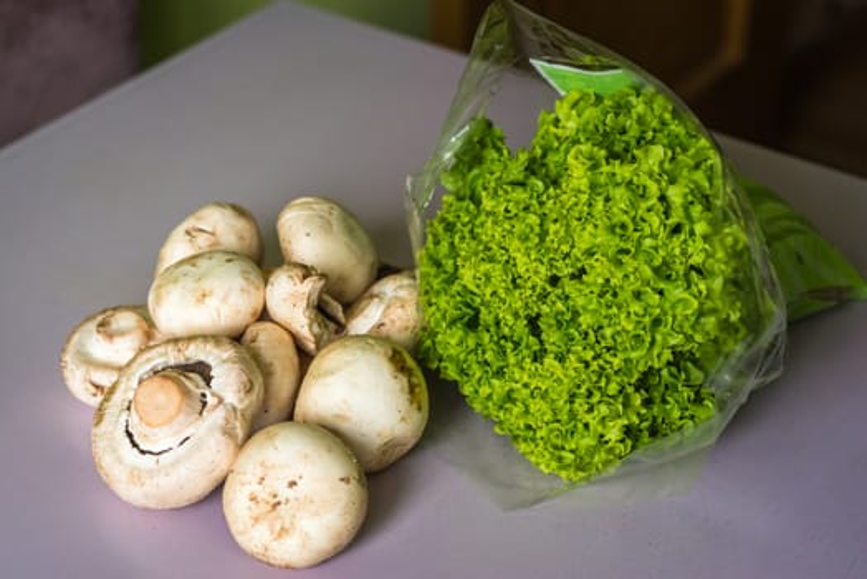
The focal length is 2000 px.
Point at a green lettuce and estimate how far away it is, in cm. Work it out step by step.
Location: (588, 280)
Edges: (561, 475), (621, 91)
Apparent size = √((621 − 561)² + (475 − 91)²) = 389 px
Real size ≈ 16.9 cm
Distance from the camera = focal length × real size ÷ apparent size = 2000 × 16.9 ÷ 389 = 86.9 cm
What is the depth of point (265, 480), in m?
0.844
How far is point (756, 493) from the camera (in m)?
0.910
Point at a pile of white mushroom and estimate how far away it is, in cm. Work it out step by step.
Location: (257, 379)
Edges: (108, 482), (412, 273)
Apparent size = √((412 − 108)² + (482 − 273)²) = 369 px
Real size ≈ 16.4 cm
Distance from the camera = focal length × real size ÷ apparent size = 2000 × 16.4 ÷ 369 = 88.9 cm
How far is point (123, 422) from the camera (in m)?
0.876
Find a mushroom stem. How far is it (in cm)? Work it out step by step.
Location: (167, 399)
Edges: (133, 407), (199, 391)
Apparent size = √((199 − 133)² + (407 − 391)²) = 68 px
Real size ≈ 2.9 cm
Distance from the camera = focal length × real size ÷ apparent size = 2000 × 2.9 ÷ 68 = 85.3 cm
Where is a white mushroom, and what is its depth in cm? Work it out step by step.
Location: (176, 421)
Edges: (114, 492), (240, 346)
Apparent size = √((240 − 114)² + (492 − 346)²) = 193 px
Real size ≈ 8.3 cm
Distance from the camera = focal length × real size ÷ apparent size = 2000 × 8.3 ÷ 193 = 86.0 cm
